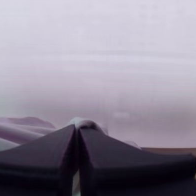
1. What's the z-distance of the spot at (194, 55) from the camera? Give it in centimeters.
29.5 centimeters
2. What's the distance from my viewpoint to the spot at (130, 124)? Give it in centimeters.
44.2 centimeters
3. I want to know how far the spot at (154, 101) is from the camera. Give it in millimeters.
384 millimeters
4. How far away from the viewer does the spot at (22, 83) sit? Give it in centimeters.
39.4 centimeters
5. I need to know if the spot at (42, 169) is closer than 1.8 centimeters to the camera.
No
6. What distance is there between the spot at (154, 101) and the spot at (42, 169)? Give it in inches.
14.8 inches
